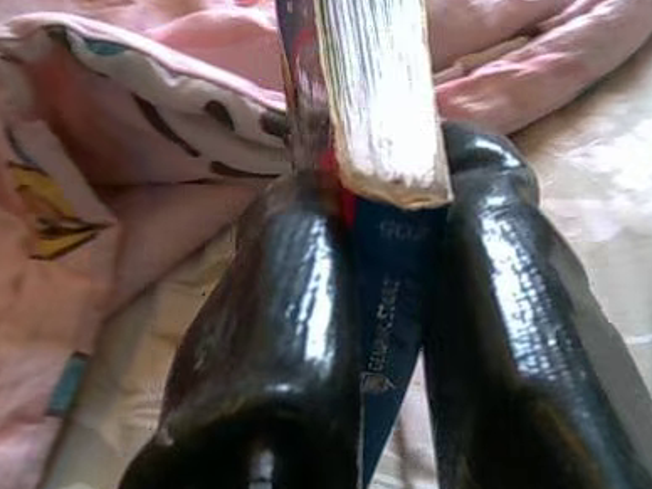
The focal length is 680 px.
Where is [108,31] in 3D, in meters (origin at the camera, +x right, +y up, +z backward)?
(-0.104, 0.101, -0.326)

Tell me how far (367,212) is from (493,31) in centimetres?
37.4

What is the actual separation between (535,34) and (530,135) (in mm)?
67

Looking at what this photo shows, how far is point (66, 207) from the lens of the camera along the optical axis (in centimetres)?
34.7

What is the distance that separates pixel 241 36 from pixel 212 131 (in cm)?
6.4

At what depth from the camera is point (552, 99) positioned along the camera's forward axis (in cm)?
40.2

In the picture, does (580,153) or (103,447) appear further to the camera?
(580,153)

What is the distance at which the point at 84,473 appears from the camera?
0.989 feet

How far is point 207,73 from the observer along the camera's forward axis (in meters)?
0.34

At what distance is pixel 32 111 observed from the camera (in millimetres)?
331

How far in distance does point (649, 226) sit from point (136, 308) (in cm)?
27.1

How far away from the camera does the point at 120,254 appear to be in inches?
14.39

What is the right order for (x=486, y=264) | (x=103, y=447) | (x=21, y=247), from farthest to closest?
(x=21, y=247) > (x=103, y=447) > (x=486, y=264)

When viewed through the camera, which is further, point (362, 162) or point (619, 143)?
point (619, 143)

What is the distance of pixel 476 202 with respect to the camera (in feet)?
0.23

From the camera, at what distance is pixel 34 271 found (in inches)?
13.94

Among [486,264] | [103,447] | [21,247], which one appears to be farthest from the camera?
[21,247]

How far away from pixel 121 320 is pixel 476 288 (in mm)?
323

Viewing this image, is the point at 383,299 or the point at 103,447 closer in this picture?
the point at 383,299

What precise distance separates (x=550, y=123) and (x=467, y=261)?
1.224 ft

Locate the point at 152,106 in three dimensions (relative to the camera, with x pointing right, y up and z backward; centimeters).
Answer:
(-9.0, 7.0, -35.1)

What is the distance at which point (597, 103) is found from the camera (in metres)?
0.41

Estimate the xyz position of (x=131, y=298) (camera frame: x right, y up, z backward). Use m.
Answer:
(-0.105, -0.029, -0.365)
